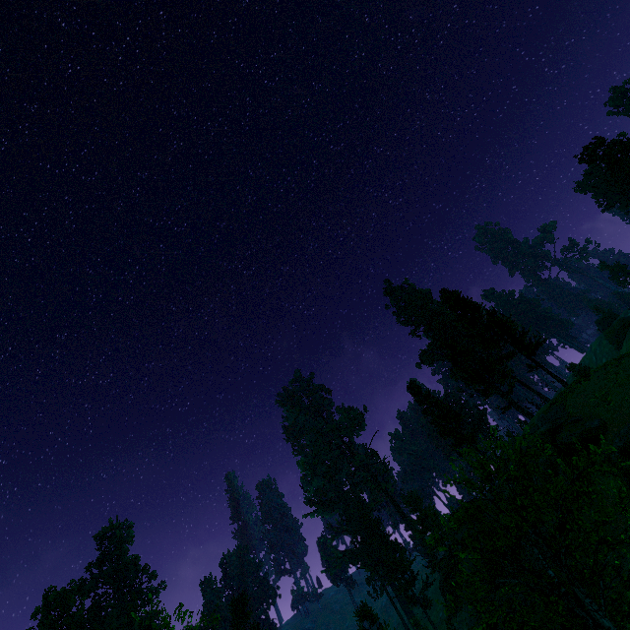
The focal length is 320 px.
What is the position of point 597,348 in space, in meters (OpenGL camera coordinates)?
(62.90, -7.57, -70.25)

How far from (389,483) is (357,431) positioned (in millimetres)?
14652

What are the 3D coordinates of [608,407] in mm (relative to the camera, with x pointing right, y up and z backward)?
(21207, -6643, -22734)

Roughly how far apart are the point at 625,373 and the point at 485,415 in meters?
48.8

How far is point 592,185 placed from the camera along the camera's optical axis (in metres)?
70.2

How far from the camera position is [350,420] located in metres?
74.1

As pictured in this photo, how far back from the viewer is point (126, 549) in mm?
75062

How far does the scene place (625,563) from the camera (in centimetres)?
1848

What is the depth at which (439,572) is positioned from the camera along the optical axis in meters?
60.6

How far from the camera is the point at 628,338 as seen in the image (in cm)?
5656

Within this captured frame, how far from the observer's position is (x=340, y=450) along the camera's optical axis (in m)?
78.5

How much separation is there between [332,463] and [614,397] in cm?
6345

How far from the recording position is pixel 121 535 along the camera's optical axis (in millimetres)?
75125

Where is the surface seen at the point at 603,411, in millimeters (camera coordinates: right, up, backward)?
(21138, -7094, -23047)

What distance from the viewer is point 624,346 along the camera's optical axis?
192 ft
